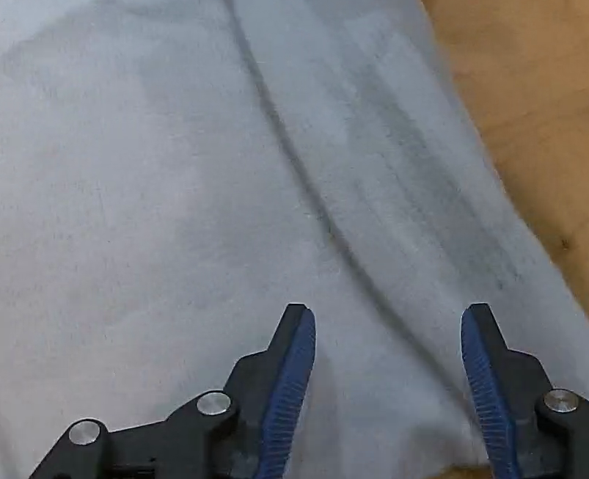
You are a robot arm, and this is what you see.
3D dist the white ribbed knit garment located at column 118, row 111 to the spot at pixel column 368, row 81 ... 9.3 centimeters
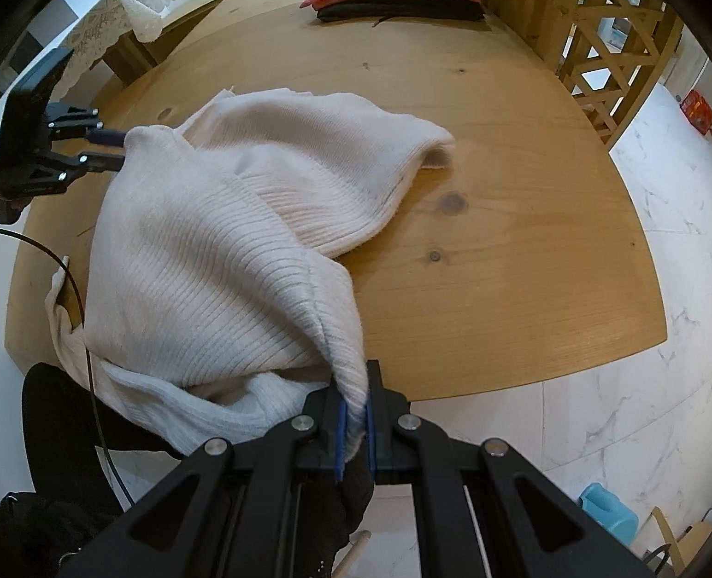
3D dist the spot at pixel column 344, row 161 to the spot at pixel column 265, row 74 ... 19.7 centimeters
